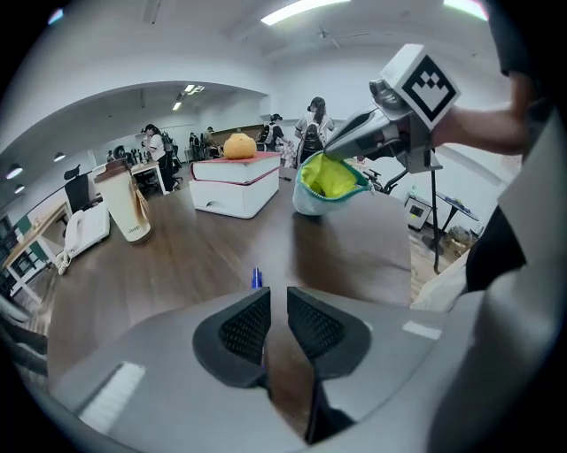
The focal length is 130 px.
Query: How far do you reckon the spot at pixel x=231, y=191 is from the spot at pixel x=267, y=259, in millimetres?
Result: Somewhere around 179 millimetres.
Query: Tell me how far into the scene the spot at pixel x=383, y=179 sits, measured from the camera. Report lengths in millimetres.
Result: I'd say 2201 millimetres.
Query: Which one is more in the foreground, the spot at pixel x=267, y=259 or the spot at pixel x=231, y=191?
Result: Going with the spot at pixel x=267, y=259.
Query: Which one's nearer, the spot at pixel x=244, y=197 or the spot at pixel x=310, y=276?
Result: That would be the spot at pixel x=310, y=276.
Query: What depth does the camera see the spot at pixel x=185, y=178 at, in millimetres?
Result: Roughly 3356 millimetres from the viewpoint.
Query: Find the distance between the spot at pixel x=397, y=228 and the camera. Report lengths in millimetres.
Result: Roughly 318 millimetres from the viewpoint.
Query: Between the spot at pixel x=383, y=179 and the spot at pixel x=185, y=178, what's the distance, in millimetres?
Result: Around 5008 millimetres, point to point.
